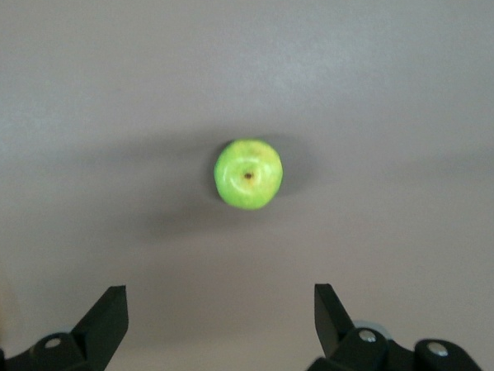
Question: sideways + vertical offset from gripper axis to the apple
I need it in cm.
Answer: right by 1.9 / up by 4.5

Question: How much does the wrist need to advance for the fingertips to be even with the apple? I need it in cm. Just the number.
Answer: 18.0

